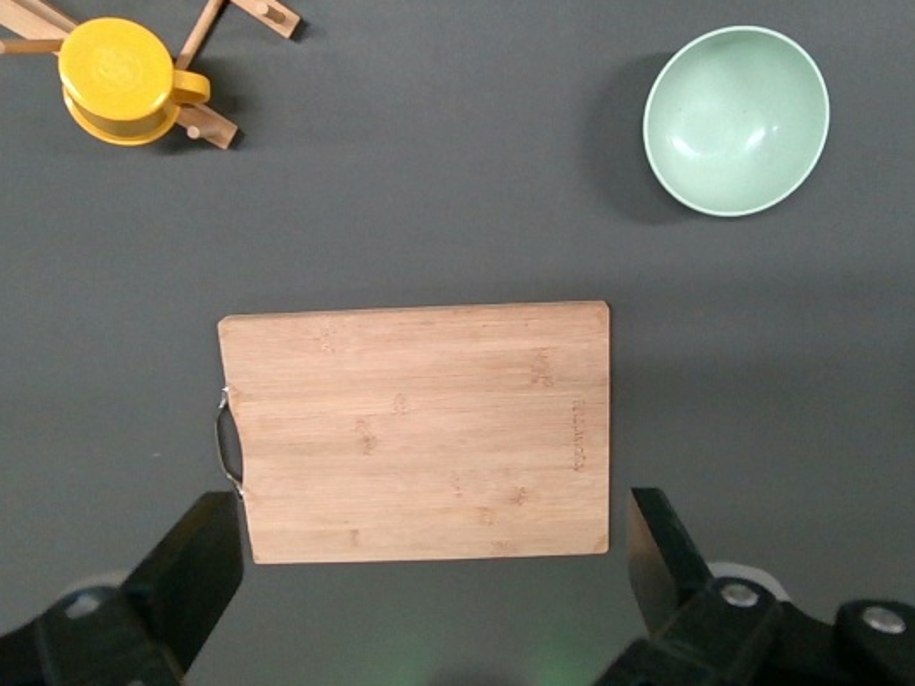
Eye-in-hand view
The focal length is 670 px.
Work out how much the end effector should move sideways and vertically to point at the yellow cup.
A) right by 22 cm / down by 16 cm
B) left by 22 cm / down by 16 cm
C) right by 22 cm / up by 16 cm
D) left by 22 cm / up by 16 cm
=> D
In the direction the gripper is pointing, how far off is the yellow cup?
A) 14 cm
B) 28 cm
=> B
